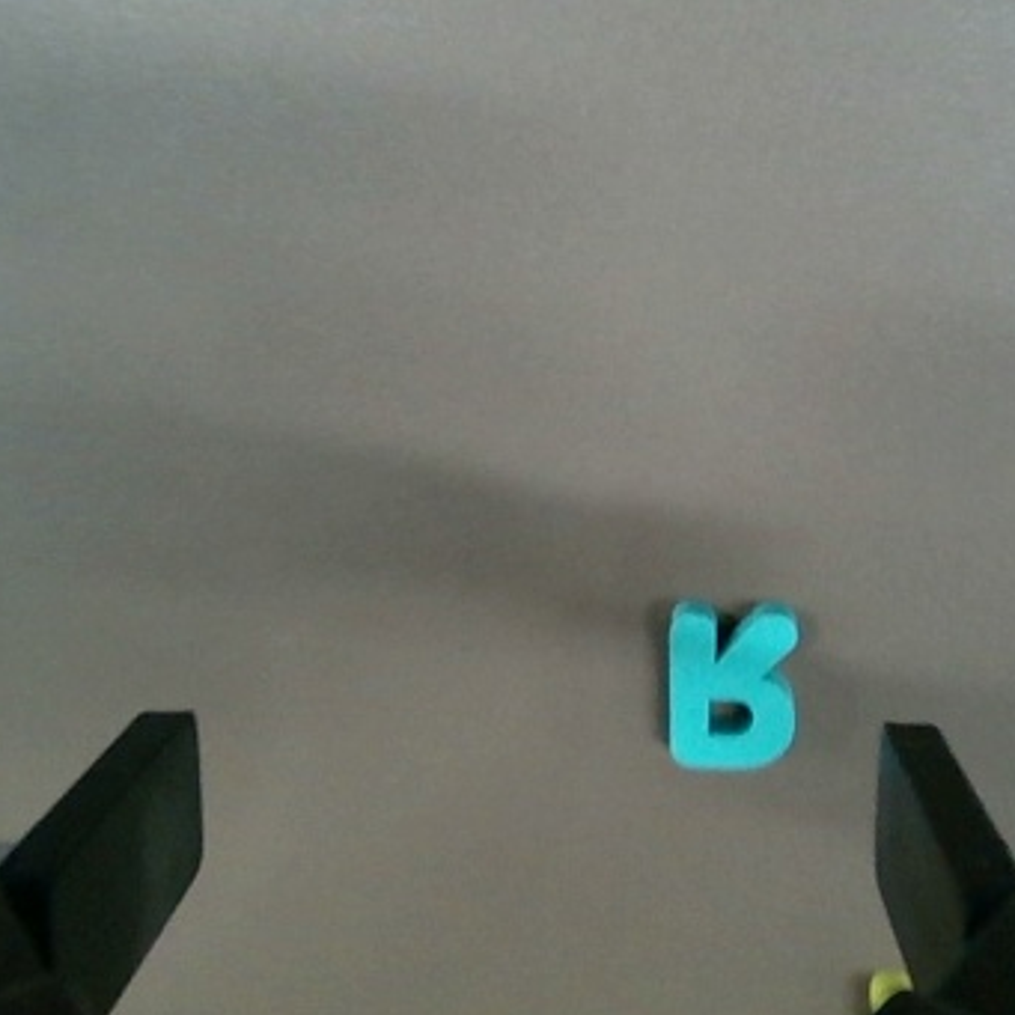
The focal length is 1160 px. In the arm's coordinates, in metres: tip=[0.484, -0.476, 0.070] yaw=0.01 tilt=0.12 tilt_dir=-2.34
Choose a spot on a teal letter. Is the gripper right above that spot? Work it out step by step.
Teal letter: pixel (733, 703)
Going straight down, the gripper lands at: (594, 582)
Error right in the picture ≈ 0.028 m
Error up in the picture ≈ -0.026 m
Picture right, in the arm's axes = (cos(yaw), sin(yaw)) = (cos(0.01), sin(0.01)) = (1.000, 0.010)
Picture up, in the arm's axes = (-sin(yaw), cos(yaw)) = (-0.010, 1.000)
Move = error right · picture right + error up · picture up = 0.028 · (1.000, 0.010) + (-0.026) · (-0.010, 1.000) = (0.028, -0.026) m
Goal = tip + move = (0.484, -0.476) + (0.028, -0.026) = (0.512, -0.502) m
Distance to move = √(0.028² + (-0.026)²) = 0.038 m
Lined up (within 0.02 m)? 0.038 ≥ 0.02, so no
